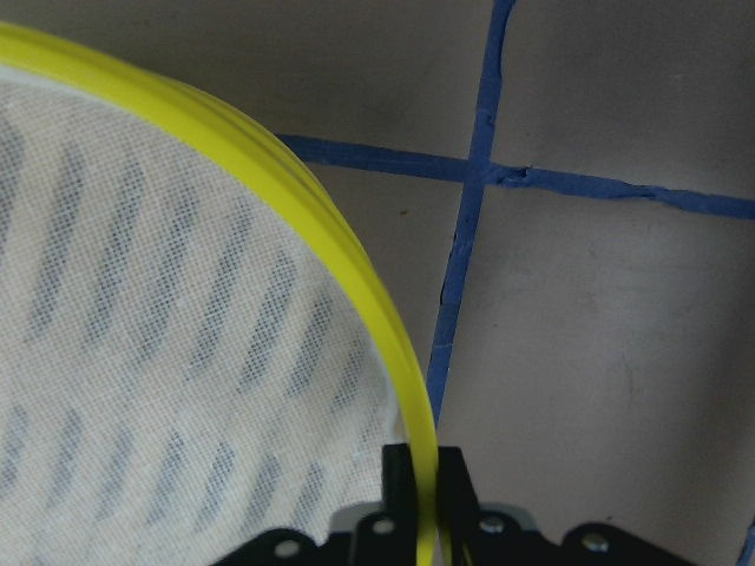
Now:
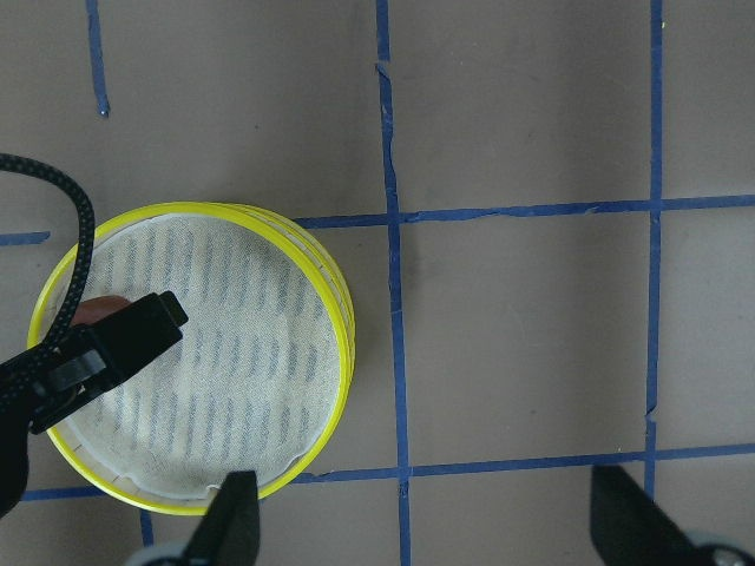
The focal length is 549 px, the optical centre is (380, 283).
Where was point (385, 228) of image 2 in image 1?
[457, 187]
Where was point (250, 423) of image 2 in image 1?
out of view
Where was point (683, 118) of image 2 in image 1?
out of view
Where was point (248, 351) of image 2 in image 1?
[151, 470]
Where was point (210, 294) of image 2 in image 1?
[58, 321]
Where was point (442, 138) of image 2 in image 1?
[606, 30]
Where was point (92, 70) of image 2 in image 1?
out of view
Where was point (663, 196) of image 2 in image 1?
out of view
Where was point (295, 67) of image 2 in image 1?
out of view
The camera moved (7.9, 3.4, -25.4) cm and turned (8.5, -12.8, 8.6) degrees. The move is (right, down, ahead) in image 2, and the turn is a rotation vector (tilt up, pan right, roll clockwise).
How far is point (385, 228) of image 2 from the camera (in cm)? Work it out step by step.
Same point in image 1: (457, 187)
Lens distortion: small
Without the rotation = (457, 187) rotated by (-8.5, 12.8, -8.6) degrees = (576, 246)
Parallax in x = 576 − 385 = 191 px
Pixels from centre = 576 − 380 = 196 px
Depth = (focal length × move right − pixels from centre × move ahead) ÷ parallax = (549 × 7.9 − 196 × (-25.4)) ÷ 191 = (4337.1 − (-4978.4)) ÷ 191 = 9315.5 ÷ 191 = 48.8 cm
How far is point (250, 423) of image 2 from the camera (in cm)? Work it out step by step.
Same point in image 1: out of view, so can't triangulate
Depth ≈ 41.9 cm
